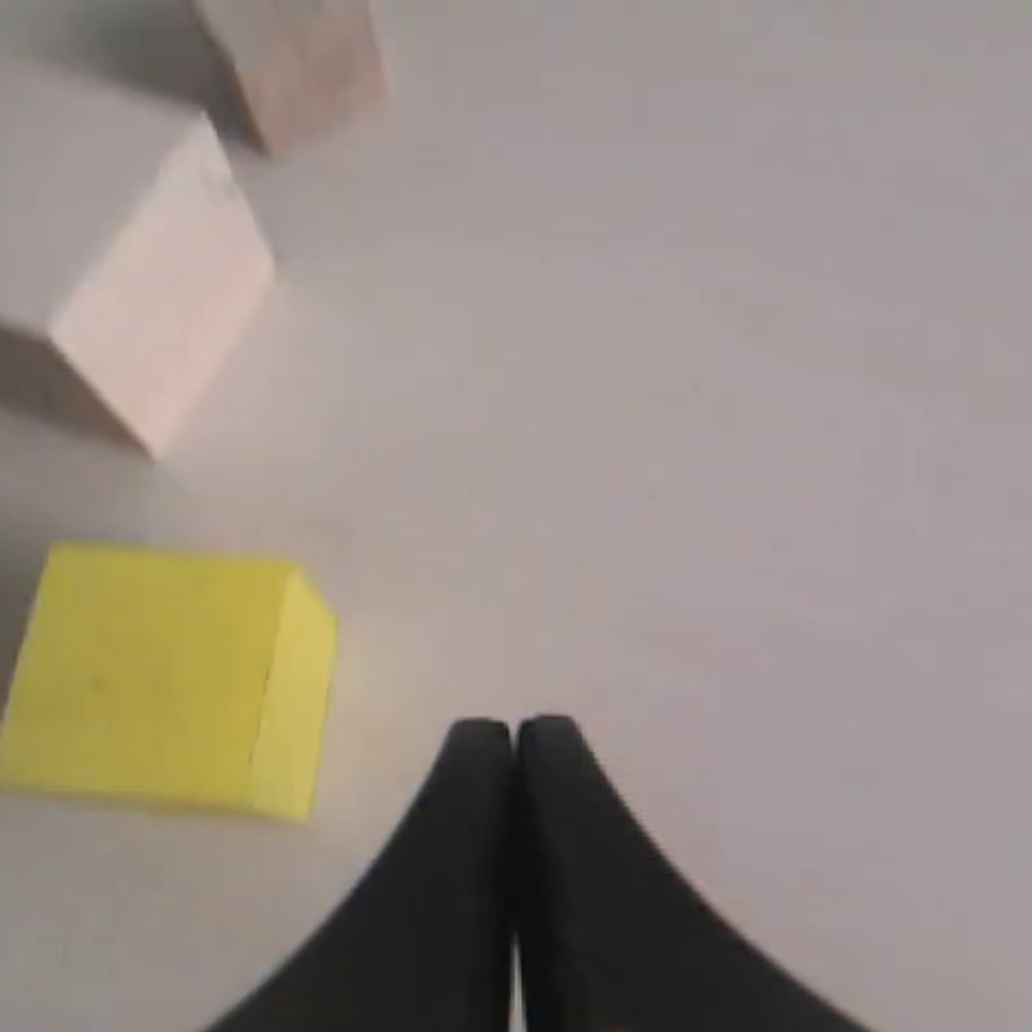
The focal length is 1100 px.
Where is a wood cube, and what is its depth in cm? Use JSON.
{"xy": [43, 202], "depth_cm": 29.4}
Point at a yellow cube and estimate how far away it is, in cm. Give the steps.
Location: (173, 672)
Edge pixels: (18, 660), (327, 694)
Size in the image = sqrt((327 - 18)^2 + (694 - 660)^2) = 311 px
Actual size: about 7.9 cm
Depth = focal length * actual size / size in the image = 1100 * 7.9 / 311 = 27.9 cm
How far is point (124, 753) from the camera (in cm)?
24.9
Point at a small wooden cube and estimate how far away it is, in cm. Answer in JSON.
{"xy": [307, 61], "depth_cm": 37.2}
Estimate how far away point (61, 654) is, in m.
0.26
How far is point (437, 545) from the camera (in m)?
0.33
